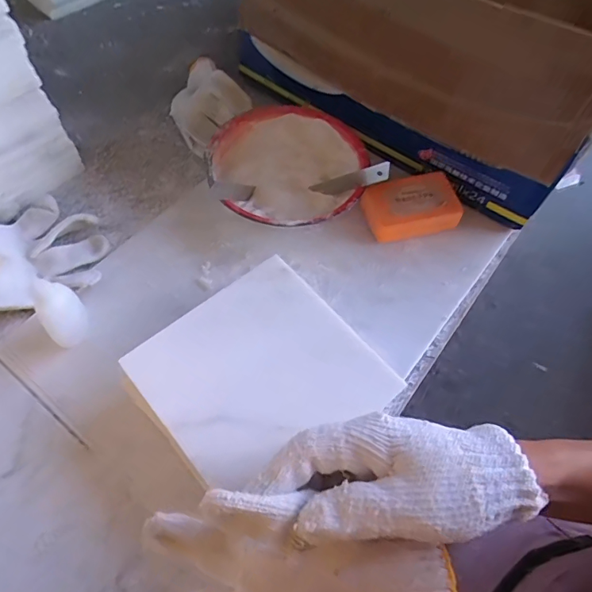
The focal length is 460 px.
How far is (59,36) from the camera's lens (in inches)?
25.97

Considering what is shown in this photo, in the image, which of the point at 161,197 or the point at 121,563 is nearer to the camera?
the point at 121,563

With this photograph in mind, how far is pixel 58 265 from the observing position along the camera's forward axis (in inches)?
17.98

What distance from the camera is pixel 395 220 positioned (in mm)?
467

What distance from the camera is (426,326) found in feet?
1.471

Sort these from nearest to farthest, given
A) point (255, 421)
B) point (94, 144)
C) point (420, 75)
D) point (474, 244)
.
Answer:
point (255, 421), point (420, 75), point (474, 244), point (94, 144)

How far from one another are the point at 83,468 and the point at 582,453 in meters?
0.354

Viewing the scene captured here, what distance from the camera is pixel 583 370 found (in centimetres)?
124.1

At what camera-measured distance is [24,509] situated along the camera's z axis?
1.157ft

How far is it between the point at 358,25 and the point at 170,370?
14.10 inches

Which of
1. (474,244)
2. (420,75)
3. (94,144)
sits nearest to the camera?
(420,75)

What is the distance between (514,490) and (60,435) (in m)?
0.339

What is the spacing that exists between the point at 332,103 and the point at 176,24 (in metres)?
0.316

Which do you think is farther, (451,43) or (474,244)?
(474,244)

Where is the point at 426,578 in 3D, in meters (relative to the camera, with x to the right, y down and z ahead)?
(0.071, 0.153, 0.249)

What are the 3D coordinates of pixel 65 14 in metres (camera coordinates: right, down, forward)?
(-0.339, -0.414, 0.675)

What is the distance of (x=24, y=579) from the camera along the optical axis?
1.084 feet

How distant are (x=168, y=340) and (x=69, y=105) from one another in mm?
411

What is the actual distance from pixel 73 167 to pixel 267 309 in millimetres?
315

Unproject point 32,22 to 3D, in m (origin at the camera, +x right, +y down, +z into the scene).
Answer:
(-0.385, -0.399, 0.669)

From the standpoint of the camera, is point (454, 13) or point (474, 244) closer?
point (454, 13)

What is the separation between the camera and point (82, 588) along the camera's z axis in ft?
1.080

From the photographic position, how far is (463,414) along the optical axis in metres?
1.178
